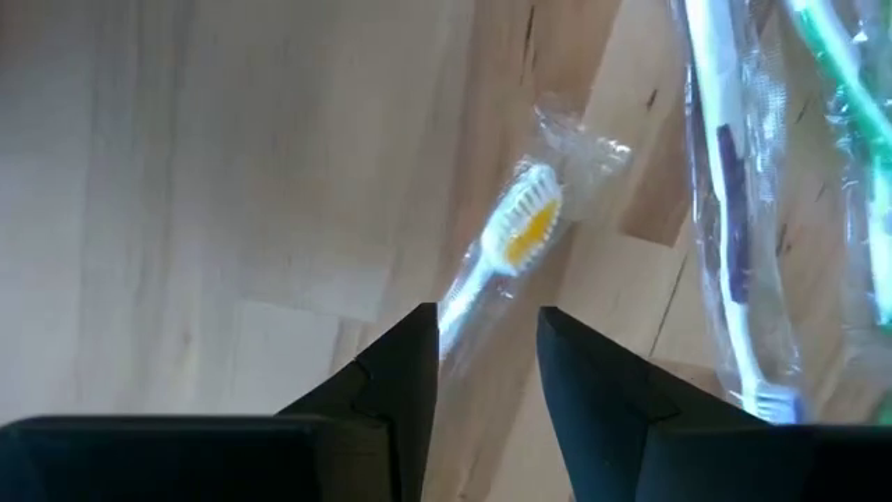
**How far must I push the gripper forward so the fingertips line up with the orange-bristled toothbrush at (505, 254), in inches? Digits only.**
1.0

